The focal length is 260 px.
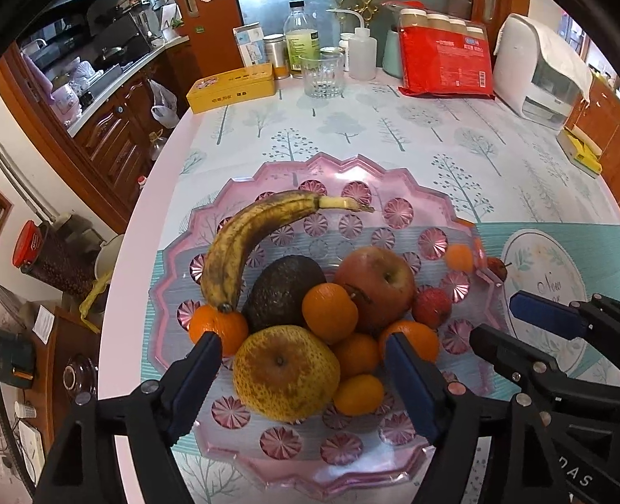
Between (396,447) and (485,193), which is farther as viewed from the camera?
(485,193)

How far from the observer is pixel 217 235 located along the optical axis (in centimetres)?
19.2

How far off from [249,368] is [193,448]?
0.451 feet

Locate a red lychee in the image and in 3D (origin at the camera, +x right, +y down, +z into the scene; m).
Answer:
[431, 306], at (0.090, 0.039, 0.170)

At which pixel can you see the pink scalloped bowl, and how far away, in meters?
(260, 182), 0.236 meters

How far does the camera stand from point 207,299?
156mm

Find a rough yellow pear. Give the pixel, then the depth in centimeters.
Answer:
(285,371), 13.9 centimeters

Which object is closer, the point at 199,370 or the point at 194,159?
the point at 199,370

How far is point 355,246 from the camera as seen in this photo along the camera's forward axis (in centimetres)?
24.8

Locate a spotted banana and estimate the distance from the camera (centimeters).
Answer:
(251, 245), 20.0 centimeters

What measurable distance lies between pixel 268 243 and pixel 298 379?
143 millimetres

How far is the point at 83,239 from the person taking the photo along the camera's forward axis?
91.2 cm

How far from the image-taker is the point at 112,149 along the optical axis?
3.133ft

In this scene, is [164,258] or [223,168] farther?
[223,168]

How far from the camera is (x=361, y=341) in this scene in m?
0.18

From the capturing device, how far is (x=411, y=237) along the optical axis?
0.23 meters

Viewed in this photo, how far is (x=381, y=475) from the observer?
107mm

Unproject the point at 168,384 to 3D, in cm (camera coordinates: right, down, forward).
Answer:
(-4.8, 4.4, 6.8)

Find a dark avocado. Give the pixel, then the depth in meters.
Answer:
(280, 290), 0.188 meters

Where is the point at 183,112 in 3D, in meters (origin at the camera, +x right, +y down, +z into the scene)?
(-0.942, -1.086, 1.564)

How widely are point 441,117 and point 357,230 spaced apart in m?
0.35

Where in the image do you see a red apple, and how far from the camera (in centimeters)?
(379, 284), 17.6 centimeters

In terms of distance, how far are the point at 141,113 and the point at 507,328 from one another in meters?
1.83
